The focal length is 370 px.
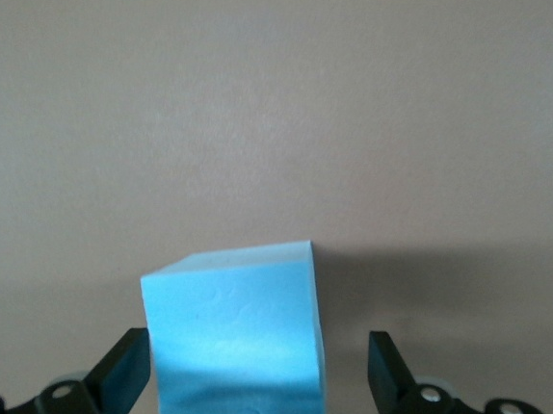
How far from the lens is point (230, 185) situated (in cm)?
19.2

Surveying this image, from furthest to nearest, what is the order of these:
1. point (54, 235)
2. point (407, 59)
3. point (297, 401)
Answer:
point (54, 235) > point (407, 59) > point (297, 401)

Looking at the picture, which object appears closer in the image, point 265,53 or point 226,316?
point 226,316

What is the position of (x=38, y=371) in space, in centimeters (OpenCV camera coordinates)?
(-12.9, 8.9, 20.4)

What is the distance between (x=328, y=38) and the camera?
18.6 cm

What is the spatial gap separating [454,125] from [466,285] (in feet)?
0.259

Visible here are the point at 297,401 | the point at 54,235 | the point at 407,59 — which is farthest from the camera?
the point at 54,235

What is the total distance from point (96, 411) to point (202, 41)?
0.554 ft

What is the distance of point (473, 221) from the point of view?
0.588 ft

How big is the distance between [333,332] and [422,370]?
1.86 inches

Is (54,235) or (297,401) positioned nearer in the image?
(297,401)

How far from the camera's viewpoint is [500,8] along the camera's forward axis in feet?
0.581

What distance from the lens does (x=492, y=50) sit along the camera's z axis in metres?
0.178

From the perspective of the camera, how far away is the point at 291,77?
18.8 centimetres

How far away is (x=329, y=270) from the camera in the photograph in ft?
0.613

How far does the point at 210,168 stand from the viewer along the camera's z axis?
0.634 feet

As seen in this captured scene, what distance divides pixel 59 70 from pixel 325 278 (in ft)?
0.590

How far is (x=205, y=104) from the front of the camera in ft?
0.634

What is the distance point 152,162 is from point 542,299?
207mm

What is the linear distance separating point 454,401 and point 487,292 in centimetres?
9.4

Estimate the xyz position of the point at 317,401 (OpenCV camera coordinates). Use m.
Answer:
(0.014, 0.067, 0.128)

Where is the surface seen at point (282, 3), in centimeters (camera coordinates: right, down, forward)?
(0.3, -10.4, 18.9)
